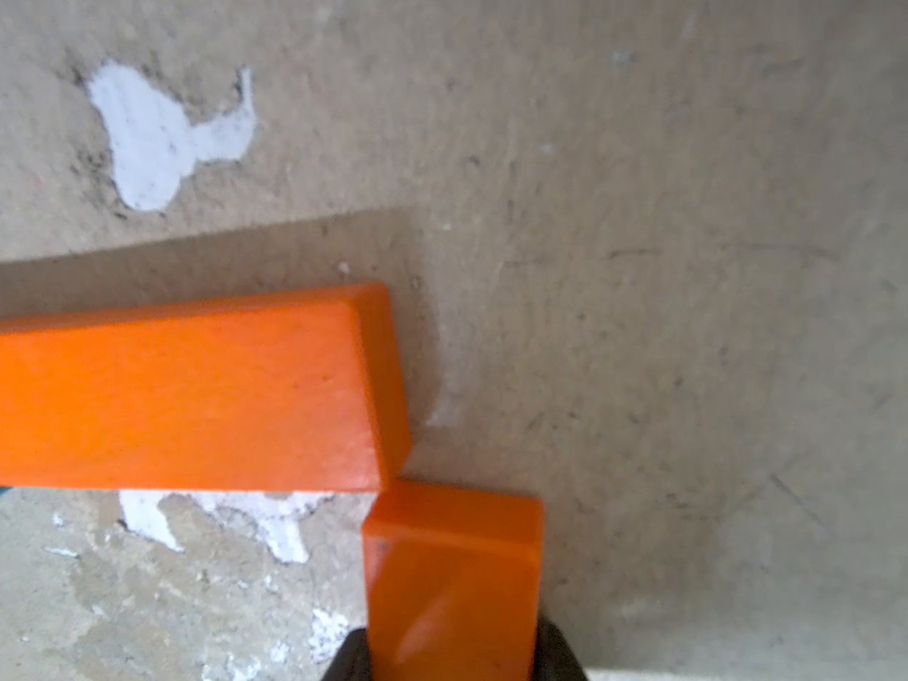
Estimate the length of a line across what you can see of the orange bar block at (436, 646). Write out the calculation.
Actual span ≈ 2.8 cm
Opposite edges: (369, 646), (533, 646)
Apparent span = 533 − 369 = 164 px
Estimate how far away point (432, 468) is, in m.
0.088
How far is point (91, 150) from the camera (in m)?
0.082
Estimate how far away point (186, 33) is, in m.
0.073
